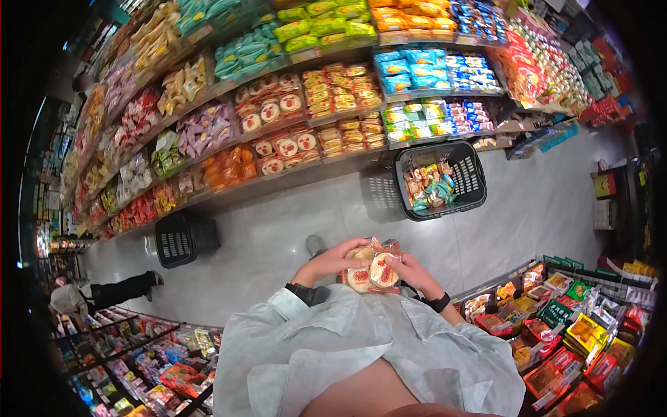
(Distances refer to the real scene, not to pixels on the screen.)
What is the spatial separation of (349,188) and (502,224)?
1275 mm

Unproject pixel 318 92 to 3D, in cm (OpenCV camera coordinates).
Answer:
(-8.3, -46.1, 71.7)

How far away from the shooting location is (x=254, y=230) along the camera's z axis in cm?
159.8

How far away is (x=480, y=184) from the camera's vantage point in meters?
1.02

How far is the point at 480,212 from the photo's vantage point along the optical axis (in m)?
1.38

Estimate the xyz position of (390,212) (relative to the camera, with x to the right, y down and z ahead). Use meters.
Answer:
(0.363, -0.006, 1.533)

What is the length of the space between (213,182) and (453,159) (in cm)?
142.3

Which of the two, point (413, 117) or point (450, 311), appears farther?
point (413, 117)

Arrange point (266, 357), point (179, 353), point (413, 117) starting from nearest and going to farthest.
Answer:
point (266, 357), point (413, 117), point (179, 353)

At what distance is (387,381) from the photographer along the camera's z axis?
0.582ft

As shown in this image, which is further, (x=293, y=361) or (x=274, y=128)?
(x=274, y=128)

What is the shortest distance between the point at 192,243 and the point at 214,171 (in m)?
0.62

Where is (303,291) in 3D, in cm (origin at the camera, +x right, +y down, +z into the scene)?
(-8.4, 17.5, 45.3)

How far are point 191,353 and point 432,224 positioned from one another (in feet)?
7.52

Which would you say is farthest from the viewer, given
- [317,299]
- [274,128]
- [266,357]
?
[274,128]

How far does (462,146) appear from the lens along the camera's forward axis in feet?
3.44

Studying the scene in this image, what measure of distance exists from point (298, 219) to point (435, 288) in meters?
1.24

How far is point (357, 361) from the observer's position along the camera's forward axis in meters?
0.20

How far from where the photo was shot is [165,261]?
127.1 cm

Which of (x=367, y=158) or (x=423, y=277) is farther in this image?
(x=367, y=158)

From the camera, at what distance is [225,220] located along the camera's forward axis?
5.252 ft

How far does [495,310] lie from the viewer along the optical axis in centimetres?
117.3

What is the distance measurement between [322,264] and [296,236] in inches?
44.41
